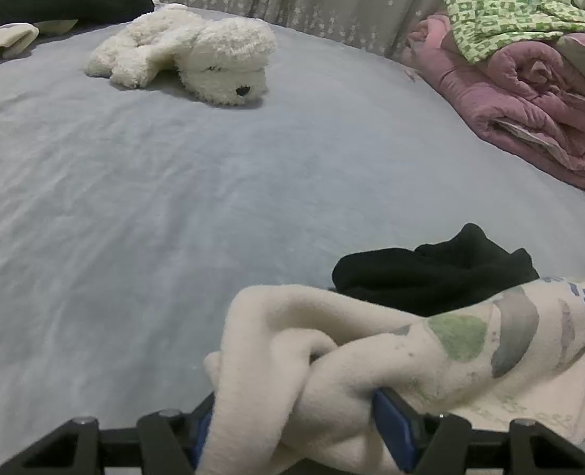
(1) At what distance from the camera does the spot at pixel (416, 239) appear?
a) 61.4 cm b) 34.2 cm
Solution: b) 34.2 cm
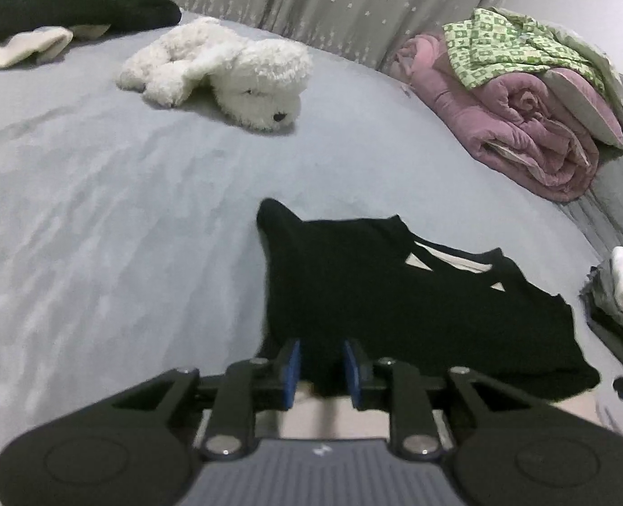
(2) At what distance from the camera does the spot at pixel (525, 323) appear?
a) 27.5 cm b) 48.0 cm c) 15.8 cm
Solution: a) 27.5 cm
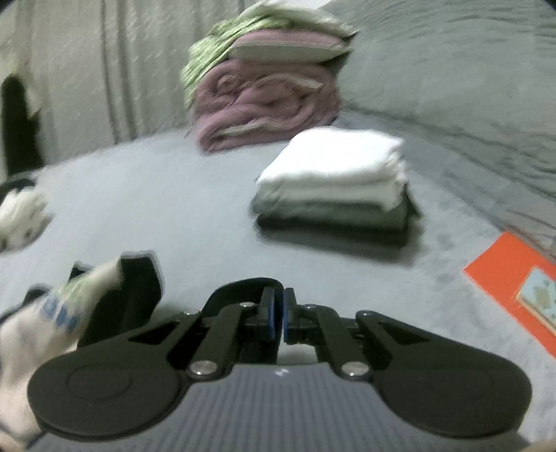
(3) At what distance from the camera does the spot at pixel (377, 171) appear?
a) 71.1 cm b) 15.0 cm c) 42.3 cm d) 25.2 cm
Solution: d) 25.2 cm
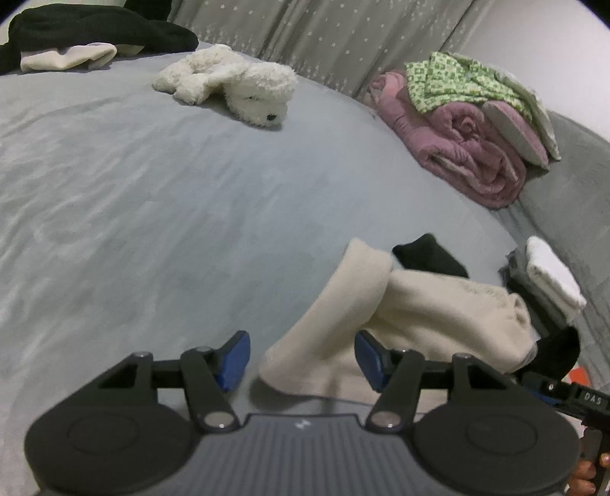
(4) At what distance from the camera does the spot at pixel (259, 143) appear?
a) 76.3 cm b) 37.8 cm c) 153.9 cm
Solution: b) 37.8 cm
